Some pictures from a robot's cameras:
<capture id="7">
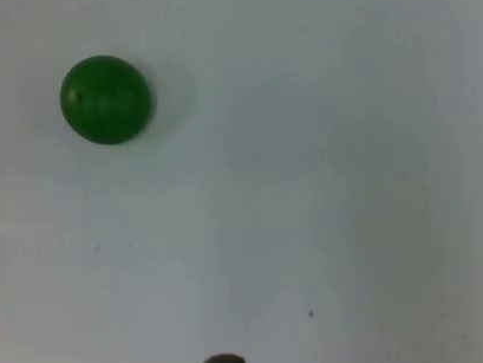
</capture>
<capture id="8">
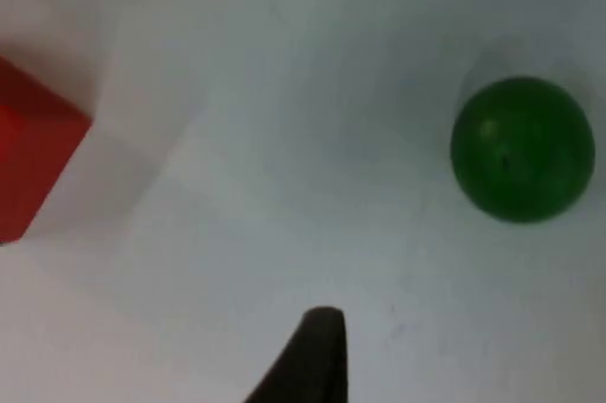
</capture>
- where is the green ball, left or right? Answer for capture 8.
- right
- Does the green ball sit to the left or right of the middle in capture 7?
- left
